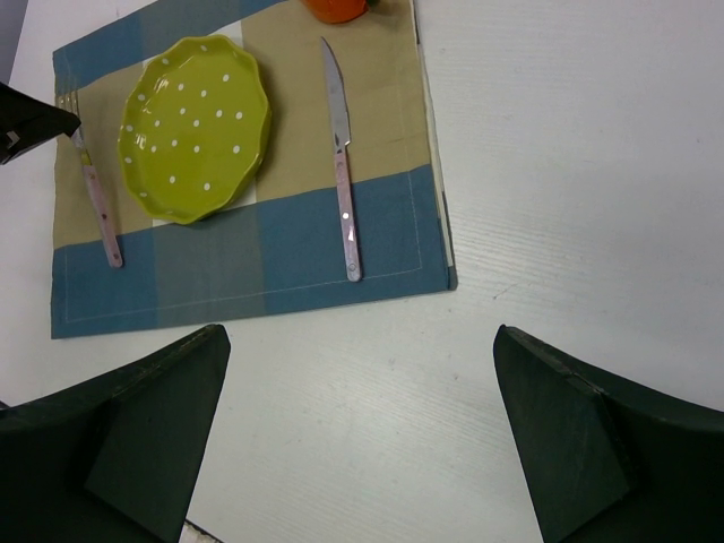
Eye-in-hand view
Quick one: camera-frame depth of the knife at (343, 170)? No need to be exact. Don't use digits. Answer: three hundred ninety-four millimetres
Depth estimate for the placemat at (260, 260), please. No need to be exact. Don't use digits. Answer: four hundred twenty-three millimetres
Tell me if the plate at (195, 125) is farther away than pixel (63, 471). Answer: yes
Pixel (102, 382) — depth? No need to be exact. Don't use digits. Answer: ninety-three millimetres
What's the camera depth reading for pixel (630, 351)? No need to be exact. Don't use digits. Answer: three hundred one millimetres
